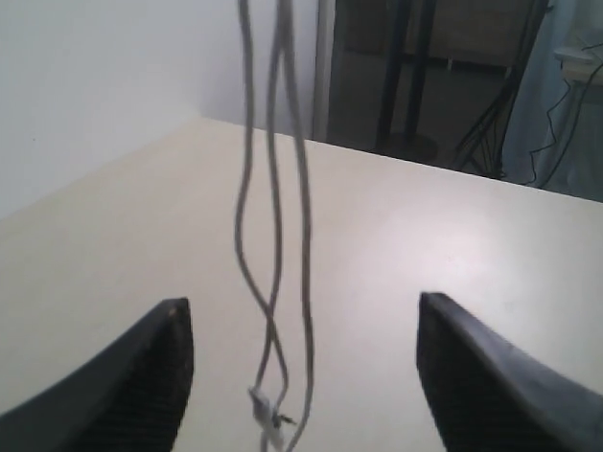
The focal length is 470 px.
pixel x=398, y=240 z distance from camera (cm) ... 57.0
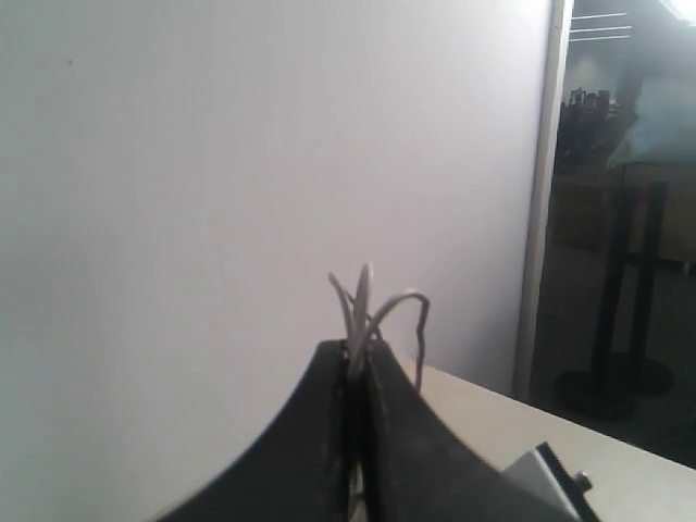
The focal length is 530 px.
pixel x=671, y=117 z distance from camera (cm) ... 236.3
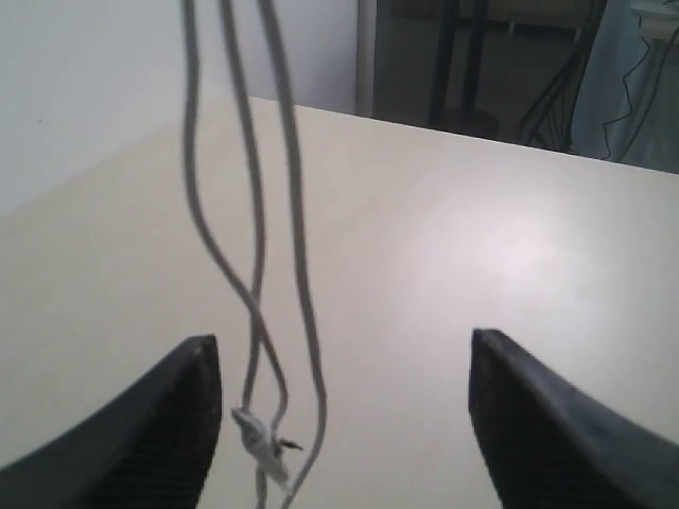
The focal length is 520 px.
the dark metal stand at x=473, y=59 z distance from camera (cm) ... 240.9
